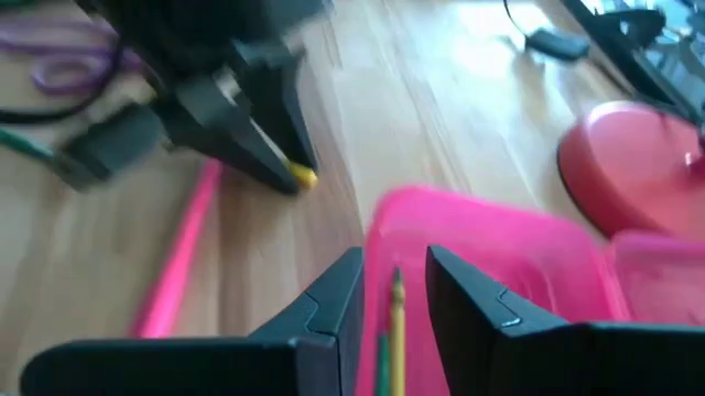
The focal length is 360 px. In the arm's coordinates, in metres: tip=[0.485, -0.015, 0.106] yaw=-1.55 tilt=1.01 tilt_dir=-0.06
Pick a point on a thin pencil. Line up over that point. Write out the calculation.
Thin pencil: at (397, 319)
Where the gripper would land: (356, 348)
Error right in the picture ≈ 0.021 m
Error up in the picture ≈ 0.015 m
Picture right, in the arm's axes = (cos(yaw), sin(yaw)) = (cos(-1.55), sin(-1.55)) = (0.021, -1.000)
Picture up, in the arm's axes = (-sin(yaw), cos(yaw)) = (1.000, 0.021)
Move = error right × picture right + error up × picture up = 0.021 × (0.021, -1.000) + 0.015 × (1.000, 0.021) = (0.015, -0.021) m
Goal = tip + move = (0.485, -0.015) + (0.015, -0.021) = (0.500, -0.036) m
Length of the move = √(0.015² + (-0.021)²) = 0.026 m
Lined up to begin with (within 0.02 m)? 0.026 ≥ 0.02, so no
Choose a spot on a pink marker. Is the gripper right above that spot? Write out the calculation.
Pink marker: at (177, 260)
Where the gripper would land: (356, 348)
Error right in the picture ≈ -0.100 m
Error up in the picture ≈ 0.040 m
Picture right, in the arm's axes = (cos(yaw), sin(yaw)) = (cos(-1.55), sin(-1.55)) = (0.021, -1.000)
Picture up, in the arm's axes = (-sin(yaw), cos(yaw)) = (1.000, 0.021)
Move = error right × picture right + error up × picture up = -0.100 × (0.021, -1.000) + 0.040 × (1.000, 0.021) = (0.038, 0.101) m
Goal = tip + move = (0.485, -0.015) + (0.038, 0.101) = (0.523, 0.086) m
Length of the move = √(0.038² + 0.101²) = 0.108 m
Lined up (within 0.02 m)? 0.108 ≥ 0.02, so no
